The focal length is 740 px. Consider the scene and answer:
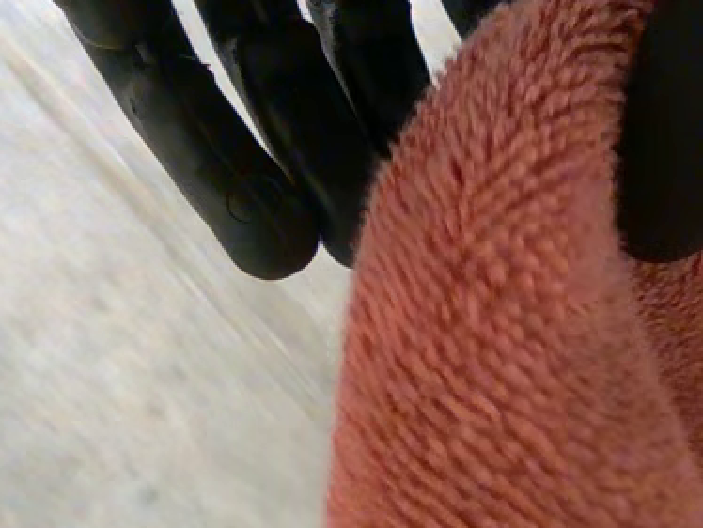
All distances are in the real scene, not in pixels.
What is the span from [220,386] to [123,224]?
16.0 cm

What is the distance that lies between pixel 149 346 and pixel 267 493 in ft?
0.487

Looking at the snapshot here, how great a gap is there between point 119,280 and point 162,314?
45 millimetres

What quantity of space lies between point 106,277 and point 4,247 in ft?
0.270

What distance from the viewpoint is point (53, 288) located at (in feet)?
2.023

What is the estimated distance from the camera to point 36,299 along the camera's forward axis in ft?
2.010

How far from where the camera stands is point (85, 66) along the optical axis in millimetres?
680

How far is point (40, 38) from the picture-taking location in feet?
2.246

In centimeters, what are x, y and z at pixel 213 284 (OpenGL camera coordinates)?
(-11.1, -1.7, -62.4)

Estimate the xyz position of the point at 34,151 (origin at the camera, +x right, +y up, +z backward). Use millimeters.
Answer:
(-261, 94, -655)

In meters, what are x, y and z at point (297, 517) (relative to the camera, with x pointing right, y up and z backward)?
(-0.040, -0.193, -0.566)

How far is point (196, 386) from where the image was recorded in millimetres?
596

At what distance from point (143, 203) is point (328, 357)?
202 mm

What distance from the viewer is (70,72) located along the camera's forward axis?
2.224 feet

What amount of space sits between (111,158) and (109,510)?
0.942 ft

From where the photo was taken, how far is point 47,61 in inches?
26.74

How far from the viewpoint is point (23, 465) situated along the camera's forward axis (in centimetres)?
56.9

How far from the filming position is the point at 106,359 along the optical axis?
0.600 meters
